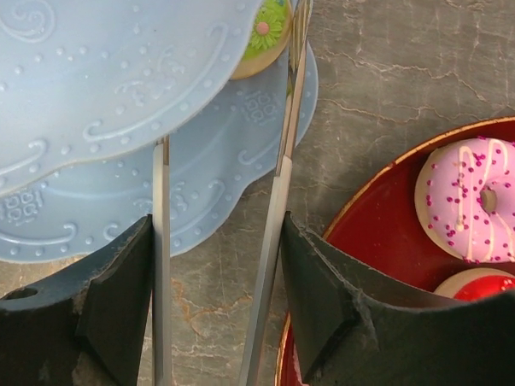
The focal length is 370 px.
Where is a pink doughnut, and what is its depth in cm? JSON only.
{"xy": [487, 200], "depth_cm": 19.5}
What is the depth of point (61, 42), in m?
0.12
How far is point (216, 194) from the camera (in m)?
0.20
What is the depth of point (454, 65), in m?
0.23
